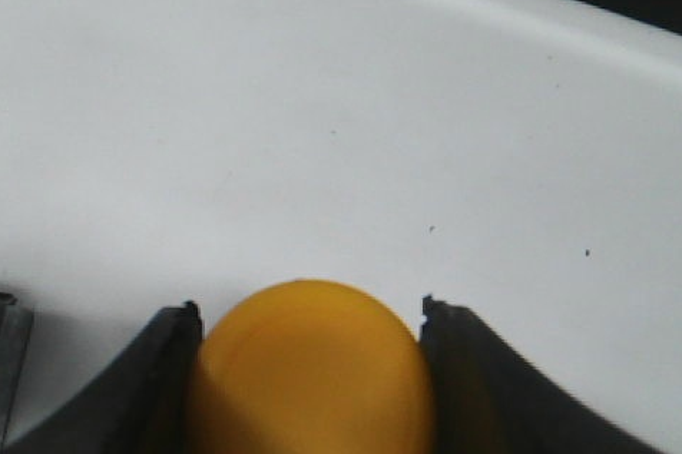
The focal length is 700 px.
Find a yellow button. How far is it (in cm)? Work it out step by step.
Location: (311, 407)
Edges: (188, 416), (433, 416)
Size in pixels = 433 - 188 = 245 px
True size ~ 3.7 cm
Distance from the camera = focal length * true size / size in pixels = 700 * 3.7 / 245 = 10.6 cm
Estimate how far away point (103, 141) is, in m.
0.190
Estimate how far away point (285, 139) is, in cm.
19.7
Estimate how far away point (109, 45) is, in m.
0.198
